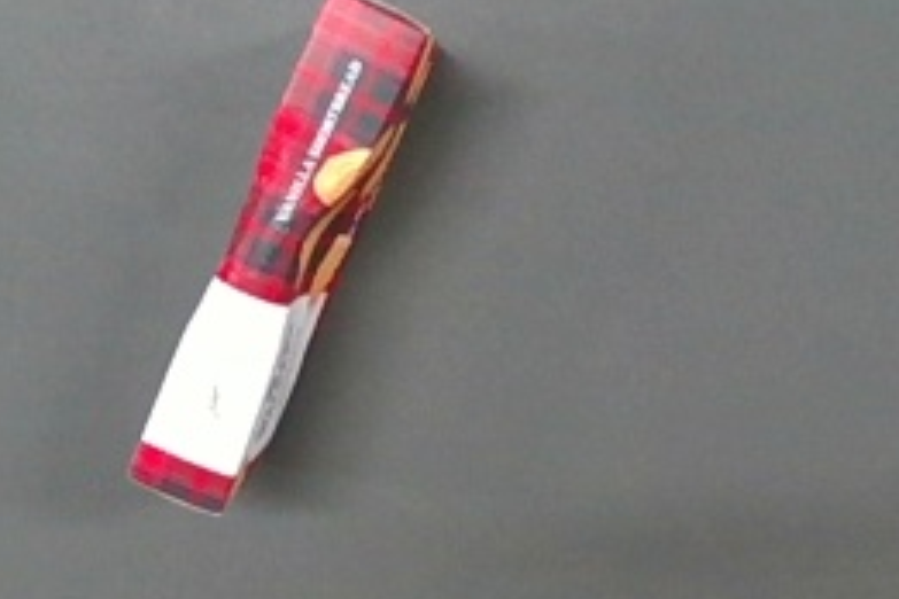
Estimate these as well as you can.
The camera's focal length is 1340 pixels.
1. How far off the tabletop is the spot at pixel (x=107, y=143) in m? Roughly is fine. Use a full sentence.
Measured up from the tabletop, the spot at pixel (x=107, y=143) is at 0.00 metres.
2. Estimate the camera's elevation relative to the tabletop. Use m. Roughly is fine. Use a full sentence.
The camera is 0.62 metres above the tabletop.
